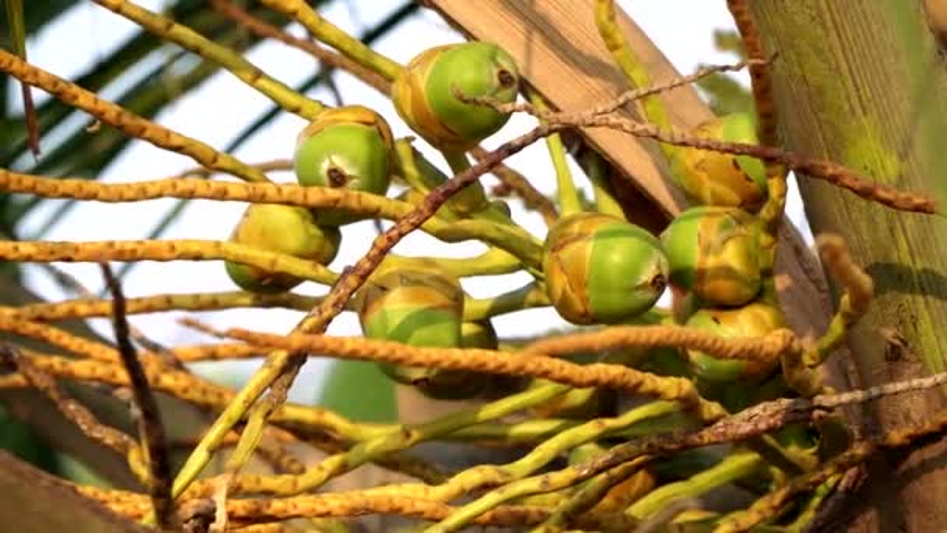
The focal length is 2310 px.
greater camera distance (the brown dry stalk seen at [489, 367], the green and yellow striped fruit seen at [418, 323])	The green and yellow striped fruit.
straight-line distance the brown dry stalk seen at [489, 367] to the green and yellow striped fruit seen at [418, 323]	172 millimetres.
the fruit stem seen at [698, 483] depth value	1016 millimetres.
Distance (the fruit stem seen at [698, 483], pixel [600, 67])	200 millimetres.
3D dist pixel [882, 39] to pixel [792, 58]	37 millimetres.
